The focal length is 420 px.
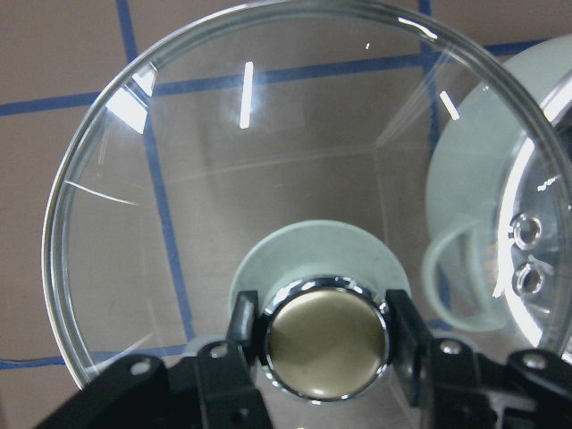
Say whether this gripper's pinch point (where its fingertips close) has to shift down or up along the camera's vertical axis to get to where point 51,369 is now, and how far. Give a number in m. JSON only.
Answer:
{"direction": "down", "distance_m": 0.112}

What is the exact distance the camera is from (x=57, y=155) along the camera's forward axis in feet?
1.18

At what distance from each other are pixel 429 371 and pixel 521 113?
13.3 centimetres

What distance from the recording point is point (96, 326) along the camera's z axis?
15.34 inches

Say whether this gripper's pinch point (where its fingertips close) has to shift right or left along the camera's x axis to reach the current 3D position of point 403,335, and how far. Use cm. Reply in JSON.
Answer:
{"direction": "right", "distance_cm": 2.3}

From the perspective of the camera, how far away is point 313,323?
0.13 m

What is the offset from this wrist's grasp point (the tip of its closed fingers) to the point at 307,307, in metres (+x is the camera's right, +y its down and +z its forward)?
(-0.007, -0.010, -0.032)

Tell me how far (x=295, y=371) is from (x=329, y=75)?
27.0 cm

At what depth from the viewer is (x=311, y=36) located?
335 mm

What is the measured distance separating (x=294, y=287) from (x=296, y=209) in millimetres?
238

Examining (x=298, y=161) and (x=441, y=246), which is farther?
(x=298, y=161)

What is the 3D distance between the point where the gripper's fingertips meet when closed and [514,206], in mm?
113

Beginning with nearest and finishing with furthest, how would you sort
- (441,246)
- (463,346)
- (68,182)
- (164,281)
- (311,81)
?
(463,346) < (68,182) < (441,246) < (311,81) < (164,281)

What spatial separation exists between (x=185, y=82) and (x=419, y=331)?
288 millimetres

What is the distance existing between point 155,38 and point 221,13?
0.19m

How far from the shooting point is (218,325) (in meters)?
0.39

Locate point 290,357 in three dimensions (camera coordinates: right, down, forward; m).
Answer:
(-0.001, 0.044, 0.128)

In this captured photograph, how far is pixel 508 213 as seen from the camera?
0.20 meters

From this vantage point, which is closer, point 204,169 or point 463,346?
point 463,346

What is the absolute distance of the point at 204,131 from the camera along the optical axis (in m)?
0.35

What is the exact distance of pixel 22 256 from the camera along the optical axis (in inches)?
14.97

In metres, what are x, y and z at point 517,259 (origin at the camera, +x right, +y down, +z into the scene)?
(0.112, 0.023, 0.209)

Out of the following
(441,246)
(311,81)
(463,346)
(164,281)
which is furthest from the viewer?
(164,281)

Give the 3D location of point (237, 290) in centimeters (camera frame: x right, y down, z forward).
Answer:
(-2.0, 2.8, 15.1)

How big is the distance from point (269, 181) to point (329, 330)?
24.5cm

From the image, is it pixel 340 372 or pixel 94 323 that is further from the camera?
pixel 94 323

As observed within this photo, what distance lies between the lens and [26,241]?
1.238ft
